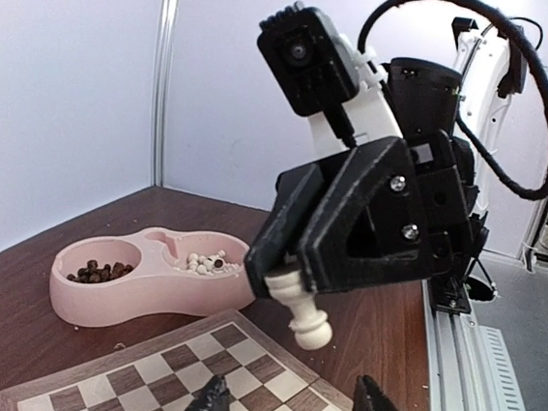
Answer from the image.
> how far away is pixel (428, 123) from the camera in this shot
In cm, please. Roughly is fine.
20 cm
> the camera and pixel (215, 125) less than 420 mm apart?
no
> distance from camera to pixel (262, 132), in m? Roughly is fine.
0.79 m
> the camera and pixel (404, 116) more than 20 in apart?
no
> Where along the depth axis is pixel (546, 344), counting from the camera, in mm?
346 mm
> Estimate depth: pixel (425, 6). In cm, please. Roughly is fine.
56 cm
